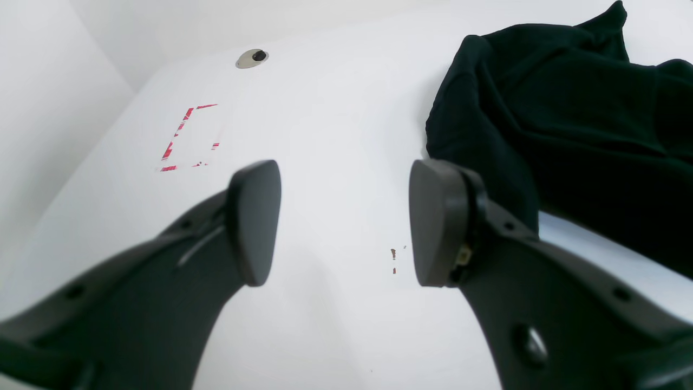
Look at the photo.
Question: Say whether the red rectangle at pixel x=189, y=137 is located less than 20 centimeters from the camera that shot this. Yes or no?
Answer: no

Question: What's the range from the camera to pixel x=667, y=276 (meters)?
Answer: 0.199 meters

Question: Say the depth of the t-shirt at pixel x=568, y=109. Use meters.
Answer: 0.257 meters

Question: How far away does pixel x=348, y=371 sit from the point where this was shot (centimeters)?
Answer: 20.1 centimeters

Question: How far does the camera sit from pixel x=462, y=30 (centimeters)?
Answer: 48.1 centimeters

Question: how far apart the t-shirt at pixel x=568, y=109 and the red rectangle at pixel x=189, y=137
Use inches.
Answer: 18.4 inches

